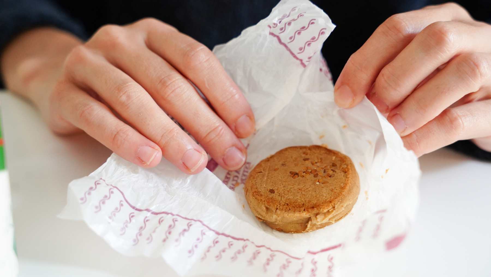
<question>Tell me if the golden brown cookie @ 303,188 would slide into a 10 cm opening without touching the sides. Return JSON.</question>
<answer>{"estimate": true}</answer>
